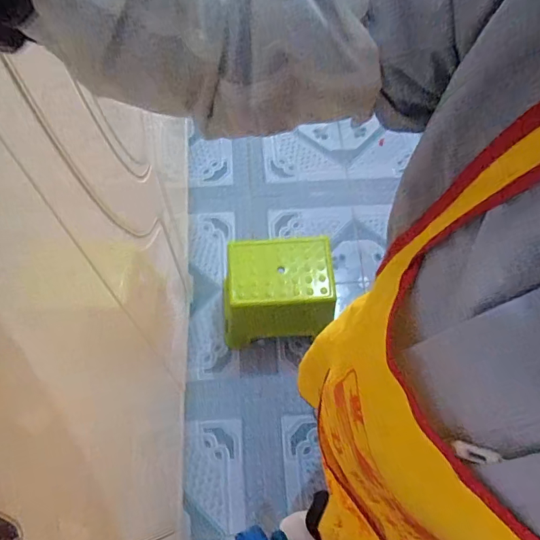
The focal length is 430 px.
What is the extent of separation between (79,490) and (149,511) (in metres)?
0.226

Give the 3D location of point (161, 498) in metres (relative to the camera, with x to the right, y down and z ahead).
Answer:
(-0.351, 0.740, 1.337)

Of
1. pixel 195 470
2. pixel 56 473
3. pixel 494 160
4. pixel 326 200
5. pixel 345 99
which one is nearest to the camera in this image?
pixel 494 160

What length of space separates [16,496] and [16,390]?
0.300m

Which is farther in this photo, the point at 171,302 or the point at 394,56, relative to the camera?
the point at 171,302

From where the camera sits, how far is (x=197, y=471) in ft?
4.497

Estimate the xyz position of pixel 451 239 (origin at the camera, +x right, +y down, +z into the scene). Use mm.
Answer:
(104, -17, 253)

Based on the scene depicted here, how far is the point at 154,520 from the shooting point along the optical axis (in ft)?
4.247

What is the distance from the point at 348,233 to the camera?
1.907 m

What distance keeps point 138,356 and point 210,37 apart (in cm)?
128.0

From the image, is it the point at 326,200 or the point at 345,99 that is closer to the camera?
the point at 345,99

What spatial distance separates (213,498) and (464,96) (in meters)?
1.417

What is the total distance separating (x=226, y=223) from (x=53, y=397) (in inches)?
36.17

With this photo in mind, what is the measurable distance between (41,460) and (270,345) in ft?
2.658

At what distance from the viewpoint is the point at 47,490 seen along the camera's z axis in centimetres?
122.5

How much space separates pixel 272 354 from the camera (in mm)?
1555

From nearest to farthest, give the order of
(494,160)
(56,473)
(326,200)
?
1. (494,160)
2. (56,473)
3. (326,200)

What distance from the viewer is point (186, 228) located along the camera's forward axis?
1.761m

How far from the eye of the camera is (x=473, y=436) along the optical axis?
220 mm

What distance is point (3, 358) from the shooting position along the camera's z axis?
47.29 inches

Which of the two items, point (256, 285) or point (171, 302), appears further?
point (171, 302)

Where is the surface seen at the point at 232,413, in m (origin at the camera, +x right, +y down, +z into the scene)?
(-0.129, 0.489, 1.440)

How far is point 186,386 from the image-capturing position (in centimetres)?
143.6
